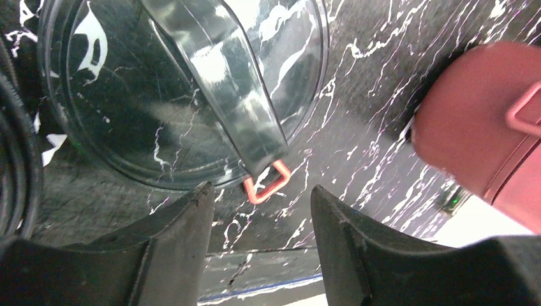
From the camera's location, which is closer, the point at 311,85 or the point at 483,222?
the point at 311,85

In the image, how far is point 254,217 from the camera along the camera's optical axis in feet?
0.815

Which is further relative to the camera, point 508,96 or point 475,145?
point 475,145

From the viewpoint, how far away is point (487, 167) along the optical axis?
0.230 meters

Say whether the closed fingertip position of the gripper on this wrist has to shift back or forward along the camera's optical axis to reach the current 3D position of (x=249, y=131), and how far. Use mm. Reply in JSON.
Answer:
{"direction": "back", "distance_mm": 29}

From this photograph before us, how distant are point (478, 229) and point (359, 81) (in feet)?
2.285

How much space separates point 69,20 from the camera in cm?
10.5

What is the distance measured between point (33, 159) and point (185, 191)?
0.283 feet

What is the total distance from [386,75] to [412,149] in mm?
150

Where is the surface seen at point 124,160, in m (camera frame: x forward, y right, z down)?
(0.151, -0.078, 0.003)

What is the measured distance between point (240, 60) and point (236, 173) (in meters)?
0.111

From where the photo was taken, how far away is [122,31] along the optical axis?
0.383 feet

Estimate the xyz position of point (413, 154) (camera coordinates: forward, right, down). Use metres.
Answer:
(0.351, 0.190, -0.001)

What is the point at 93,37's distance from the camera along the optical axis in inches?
4.44

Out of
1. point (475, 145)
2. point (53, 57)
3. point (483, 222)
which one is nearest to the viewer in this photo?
point (53, 57)

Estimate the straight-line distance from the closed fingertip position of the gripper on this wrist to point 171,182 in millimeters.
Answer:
63

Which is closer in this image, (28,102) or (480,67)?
(28,102)

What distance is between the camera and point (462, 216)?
2.314ft

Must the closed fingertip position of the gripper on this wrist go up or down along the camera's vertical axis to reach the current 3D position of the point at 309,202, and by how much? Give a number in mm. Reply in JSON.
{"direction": "down", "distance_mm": 30}

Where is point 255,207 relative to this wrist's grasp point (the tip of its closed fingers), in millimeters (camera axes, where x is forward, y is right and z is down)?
(91, -6, 27)

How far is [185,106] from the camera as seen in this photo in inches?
5.99

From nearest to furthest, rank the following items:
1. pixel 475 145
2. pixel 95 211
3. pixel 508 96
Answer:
1. pixel 95 211
2. pixel 508 96
3. pixel 475 145

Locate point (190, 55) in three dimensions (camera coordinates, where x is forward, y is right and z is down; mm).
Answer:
(93, -25, -34)

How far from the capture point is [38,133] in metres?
0.123

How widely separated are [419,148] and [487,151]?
0.070 metres

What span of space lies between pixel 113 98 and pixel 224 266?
19.8cm

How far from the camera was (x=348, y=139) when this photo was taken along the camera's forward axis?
10.08 inches
